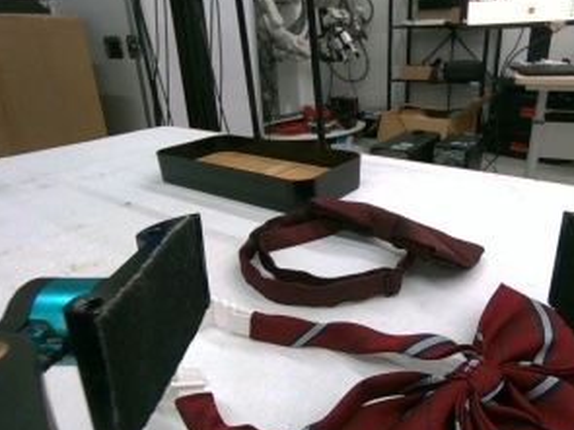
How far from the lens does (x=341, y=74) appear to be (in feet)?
11.127

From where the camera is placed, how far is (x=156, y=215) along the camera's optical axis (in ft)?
1.197

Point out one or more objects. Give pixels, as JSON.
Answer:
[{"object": "striped bow tie", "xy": [506, 395]}]

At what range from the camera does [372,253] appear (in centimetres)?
27.5

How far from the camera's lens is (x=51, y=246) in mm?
324

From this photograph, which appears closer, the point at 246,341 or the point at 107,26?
the point at 246,341

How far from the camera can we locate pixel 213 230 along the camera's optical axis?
1.080 feet

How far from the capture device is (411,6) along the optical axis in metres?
2.900

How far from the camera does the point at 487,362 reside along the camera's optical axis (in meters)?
0.153

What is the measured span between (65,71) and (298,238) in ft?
6.304

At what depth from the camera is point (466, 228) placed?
0.979 ft

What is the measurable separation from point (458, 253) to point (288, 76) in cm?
294.5

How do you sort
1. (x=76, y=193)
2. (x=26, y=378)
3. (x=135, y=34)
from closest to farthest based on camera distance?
1. (x=26, y=378)
2. (x=76, y=193)
3. (x=135, y=34)

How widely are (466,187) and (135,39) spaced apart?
6.845ft

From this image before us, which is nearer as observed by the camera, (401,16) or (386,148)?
(386,148)

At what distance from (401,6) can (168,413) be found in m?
3.304

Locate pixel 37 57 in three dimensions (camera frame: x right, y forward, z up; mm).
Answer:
(-977, 1791, 624)

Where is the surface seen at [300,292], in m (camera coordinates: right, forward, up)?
(0.008, 0.225, -0.041)
